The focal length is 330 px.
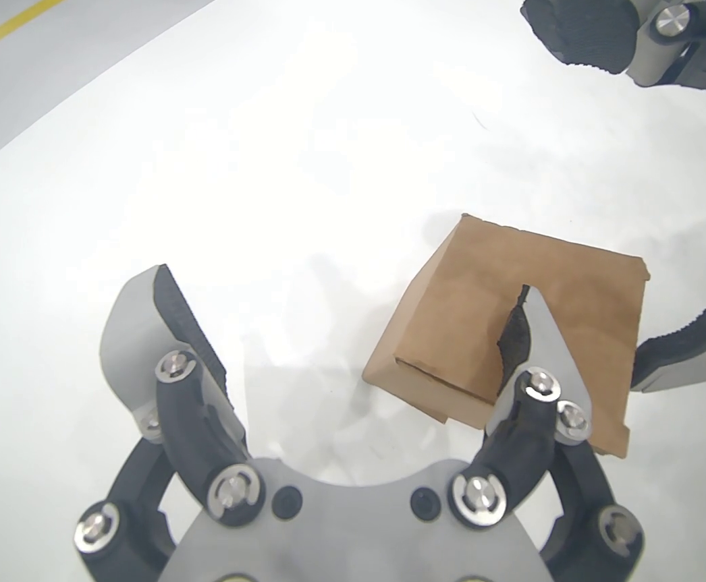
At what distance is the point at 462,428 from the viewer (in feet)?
0.653

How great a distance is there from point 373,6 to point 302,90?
0.164 m

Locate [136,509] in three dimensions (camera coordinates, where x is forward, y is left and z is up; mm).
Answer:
(69, 47, -47)

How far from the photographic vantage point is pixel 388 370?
144 mm

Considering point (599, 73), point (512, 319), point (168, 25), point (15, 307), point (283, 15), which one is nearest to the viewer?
point (512, 319)

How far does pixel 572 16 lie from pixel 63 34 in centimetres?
178.4

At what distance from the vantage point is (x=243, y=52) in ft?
0.922

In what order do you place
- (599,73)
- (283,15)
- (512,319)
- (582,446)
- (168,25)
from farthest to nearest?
(168,25)
(599,73)
(283,15)
(512,319)
(582,446)

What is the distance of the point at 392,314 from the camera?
0.715 feet

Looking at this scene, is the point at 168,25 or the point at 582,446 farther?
the point at 168,25

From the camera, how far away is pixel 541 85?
0.324m

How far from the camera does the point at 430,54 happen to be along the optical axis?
316 millimetres

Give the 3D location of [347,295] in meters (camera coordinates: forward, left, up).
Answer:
(0.218, 0.003, -0.003)

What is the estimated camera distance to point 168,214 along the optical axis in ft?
0.723

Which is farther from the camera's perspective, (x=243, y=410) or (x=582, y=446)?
(x=243, y=410)

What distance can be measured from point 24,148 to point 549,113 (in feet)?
1.518

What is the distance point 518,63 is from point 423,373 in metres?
0.387

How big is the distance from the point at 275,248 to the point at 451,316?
13.8 cm

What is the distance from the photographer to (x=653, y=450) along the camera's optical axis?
210 mm

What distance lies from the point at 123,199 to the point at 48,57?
4.859ft

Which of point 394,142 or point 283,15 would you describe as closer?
point 394,142

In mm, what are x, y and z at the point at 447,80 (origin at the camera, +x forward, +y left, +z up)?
(305, -94, 210)

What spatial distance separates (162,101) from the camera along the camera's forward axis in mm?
251
